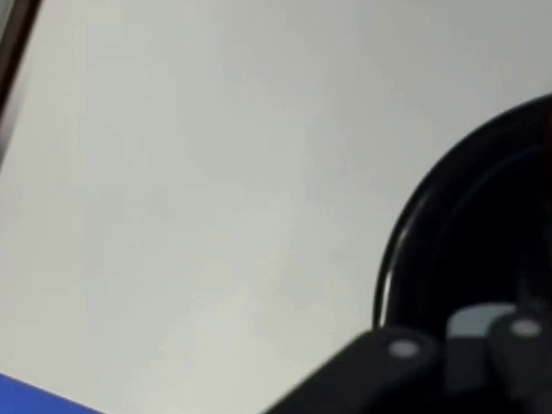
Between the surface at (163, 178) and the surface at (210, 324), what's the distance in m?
0.052 m.

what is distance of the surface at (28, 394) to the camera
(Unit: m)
0.307 m.

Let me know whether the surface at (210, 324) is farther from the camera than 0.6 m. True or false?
False.

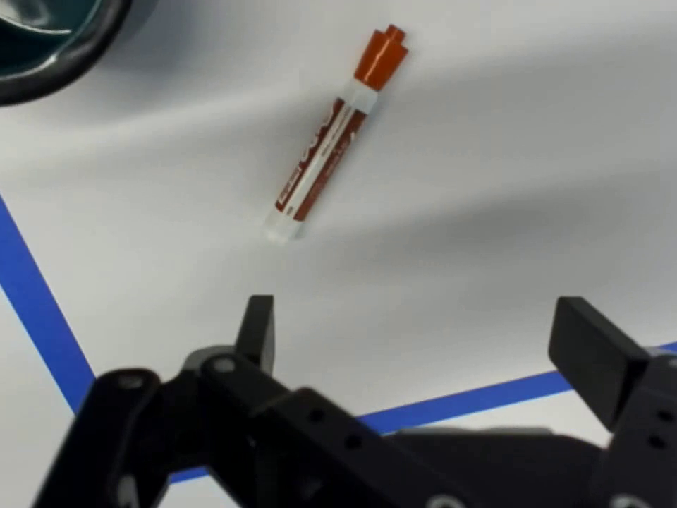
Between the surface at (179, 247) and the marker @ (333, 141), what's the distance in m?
0.103 m.

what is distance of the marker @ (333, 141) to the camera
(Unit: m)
0.265 m.

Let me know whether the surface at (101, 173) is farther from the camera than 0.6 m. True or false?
False.

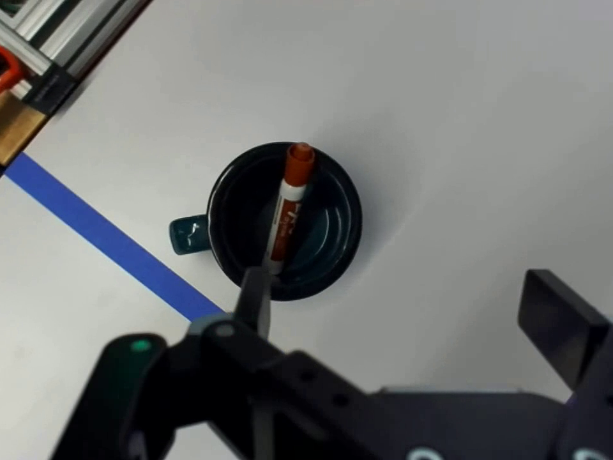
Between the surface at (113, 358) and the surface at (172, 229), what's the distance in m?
0.235 m.

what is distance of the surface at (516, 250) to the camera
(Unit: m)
0.413 m.

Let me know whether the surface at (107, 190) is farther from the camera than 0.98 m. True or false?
False.

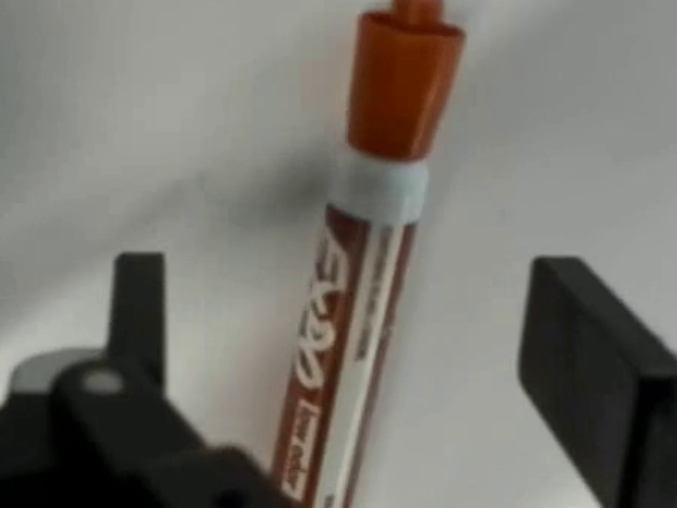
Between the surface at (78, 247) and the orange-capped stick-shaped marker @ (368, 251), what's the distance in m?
0.056 m.

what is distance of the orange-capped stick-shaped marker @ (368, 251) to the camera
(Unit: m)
0.217 m.

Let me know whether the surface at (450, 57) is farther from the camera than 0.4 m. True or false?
False.

